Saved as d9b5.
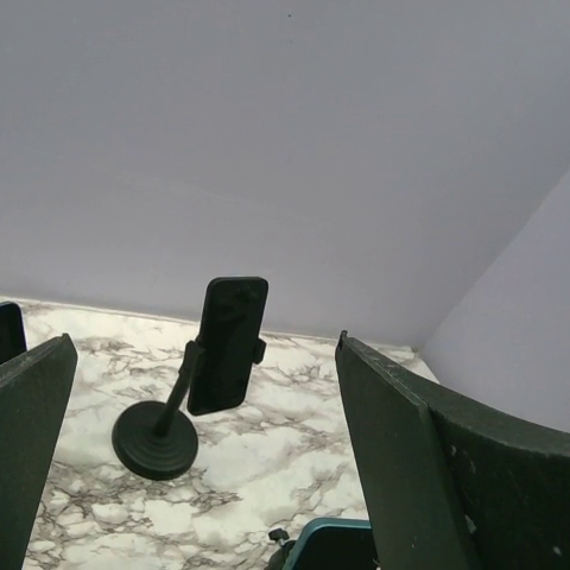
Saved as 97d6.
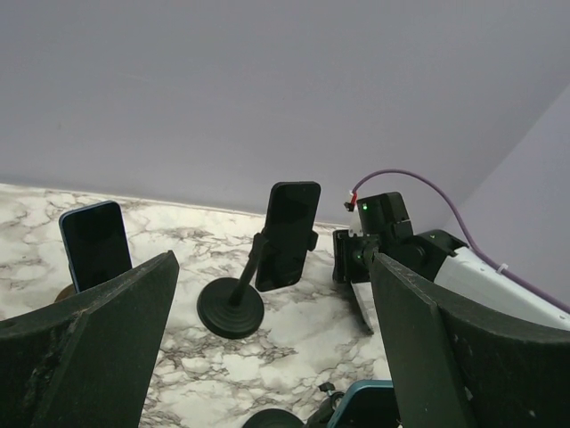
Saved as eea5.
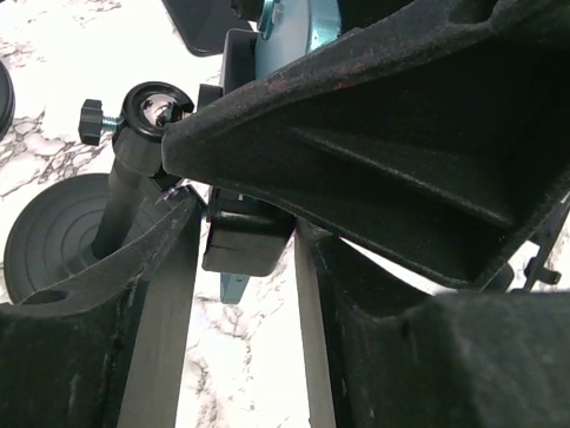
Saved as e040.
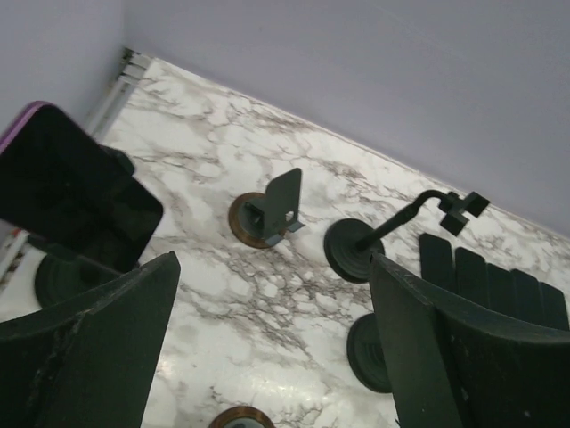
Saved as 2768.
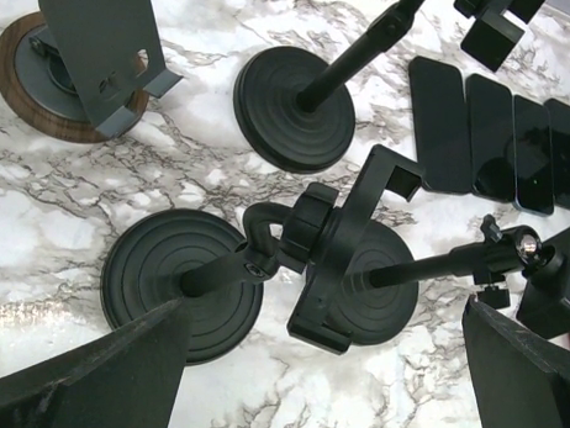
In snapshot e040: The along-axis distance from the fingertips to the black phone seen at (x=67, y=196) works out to 3 inches.
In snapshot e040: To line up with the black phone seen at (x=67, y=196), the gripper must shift left.
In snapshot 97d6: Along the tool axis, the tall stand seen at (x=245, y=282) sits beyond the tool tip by 7 inches.
